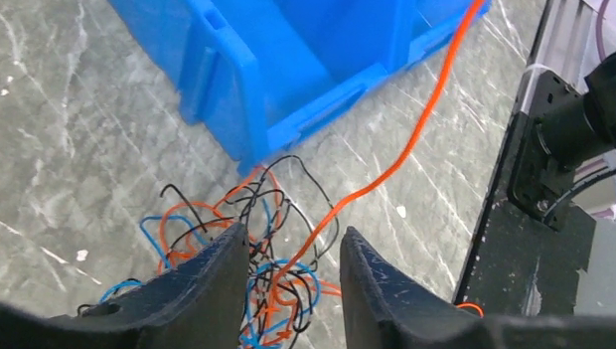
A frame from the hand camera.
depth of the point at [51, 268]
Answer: ~25.7 centimeters
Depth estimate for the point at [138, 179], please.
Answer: ~29.6 centimeters
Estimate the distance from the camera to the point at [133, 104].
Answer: ~31.3 centimeters
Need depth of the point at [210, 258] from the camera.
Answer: ~10.9 centimeters
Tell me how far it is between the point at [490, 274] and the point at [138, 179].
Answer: ~30.2 centimeters
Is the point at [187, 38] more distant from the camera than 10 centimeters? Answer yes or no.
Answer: yes
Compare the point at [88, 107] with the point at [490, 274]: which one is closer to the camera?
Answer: the point at [88, 107]
